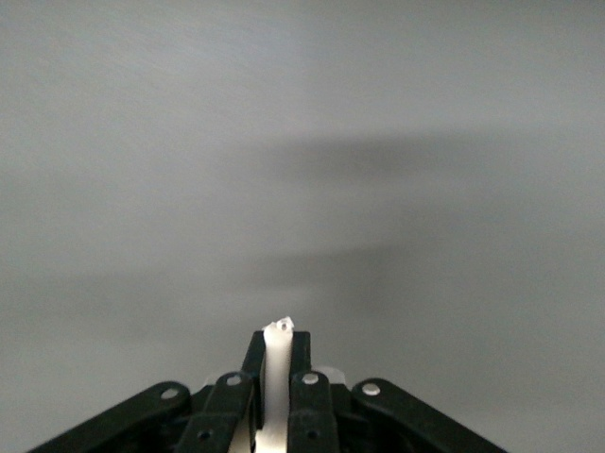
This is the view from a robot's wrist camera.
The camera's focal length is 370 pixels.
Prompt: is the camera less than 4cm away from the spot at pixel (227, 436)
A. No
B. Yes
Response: A

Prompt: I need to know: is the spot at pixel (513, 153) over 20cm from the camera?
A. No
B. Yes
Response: B

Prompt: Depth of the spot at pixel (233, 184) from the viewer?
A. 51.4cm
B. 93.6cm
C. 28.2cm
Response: C

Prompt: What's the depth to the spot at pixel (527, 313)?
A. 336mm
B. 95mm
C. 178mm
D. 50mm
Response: A

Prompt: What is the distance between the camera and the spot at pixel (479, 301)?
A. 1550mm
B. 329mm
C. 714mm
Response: B

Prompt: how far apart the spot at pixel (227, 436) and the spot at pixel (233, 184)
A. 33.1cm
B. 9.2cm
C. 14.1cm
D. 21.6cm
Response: D

